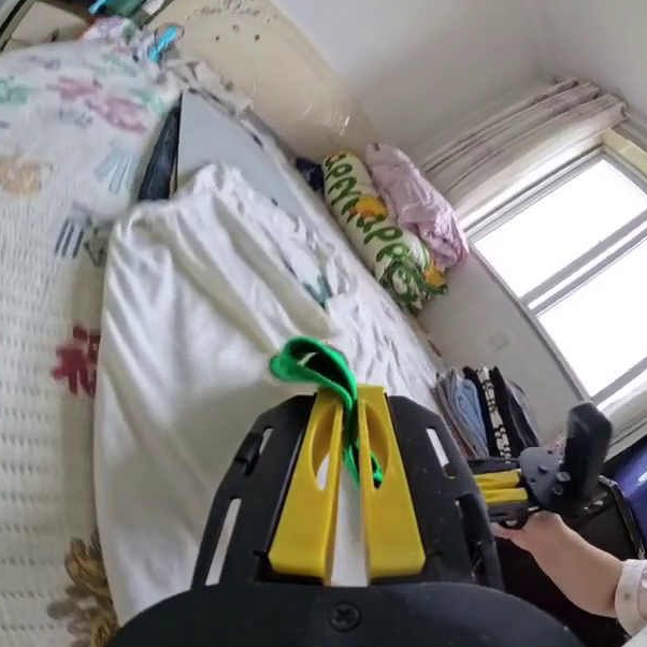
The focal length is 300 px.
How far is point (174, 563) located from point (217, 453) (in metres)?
0.093

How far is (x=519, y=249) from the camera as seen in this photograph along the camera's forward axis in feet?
7.507

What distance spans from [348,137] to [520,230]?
5.790ft

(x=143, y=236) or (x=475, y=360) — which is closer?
(x=143, y=236)

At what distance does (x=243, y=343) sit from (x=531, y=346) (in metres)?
2.072

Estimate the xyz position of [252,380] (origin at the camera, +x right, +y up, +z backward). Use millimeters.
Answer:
(-74, -57, -304)

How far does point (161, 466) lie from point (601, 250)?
2.974m

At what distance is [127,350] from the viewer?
212mm

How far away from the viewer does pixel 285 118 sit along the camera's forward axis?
88.76 inches

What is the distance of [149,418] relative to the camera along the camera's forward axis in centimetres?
19.0

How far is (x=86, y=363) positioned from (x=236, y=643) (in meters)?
0.232

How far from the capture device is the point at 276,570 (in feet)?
0.175

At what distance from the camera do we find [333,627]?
3.5cm

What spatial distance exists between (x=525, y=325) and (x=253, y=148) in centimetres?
197.1

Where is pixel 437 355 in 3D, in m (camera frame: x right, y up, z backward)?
(0.801, -0.206, -2.013)

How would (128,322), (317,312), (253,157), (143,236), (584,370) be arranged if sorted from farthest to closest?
(584,370), (253,157), (317,312), (143,236), (128,322)

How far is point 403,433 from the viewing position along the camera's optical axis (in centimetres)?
8.9

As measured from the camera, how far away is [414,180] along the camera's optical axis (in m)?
1.879

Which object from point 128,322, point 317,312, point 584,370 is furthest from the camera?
point 584,370

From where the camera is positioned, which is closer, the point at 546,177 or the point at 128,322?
the point at 128,322

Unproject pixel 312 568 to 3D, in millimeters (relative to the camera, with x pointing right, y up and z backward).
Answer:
(-4, -53, -52)

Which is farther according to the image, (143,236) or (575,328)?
(575,328)

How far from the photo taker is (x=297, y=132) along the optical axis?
7.814 ft
